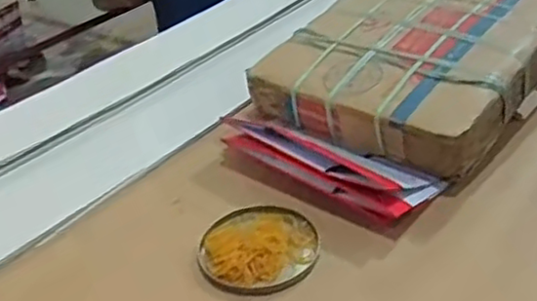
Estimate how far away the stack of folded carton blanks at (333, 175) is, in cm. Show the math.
Edge pixels: (221, 119), (438, 195)
Physical size: about 37.2 cm
Size in the image = sqrt((438 - 221)^2 + (195 - 119)^2) = 230 px
Focal length: about 680 px
Depth = focal length * physical size / size in the image = 680 * 37.2 / 230 = 110.0 cm
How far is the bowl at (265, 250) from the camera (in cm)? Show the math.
Edge pixels: (197, 250), (319, 250)
Physical size: about 17.2 cm
Size in the image = 319 - 197 = 122 px
Depth = focal length * physical size / size in the image = 680 * 17.2 / 122 = 95.9 cm
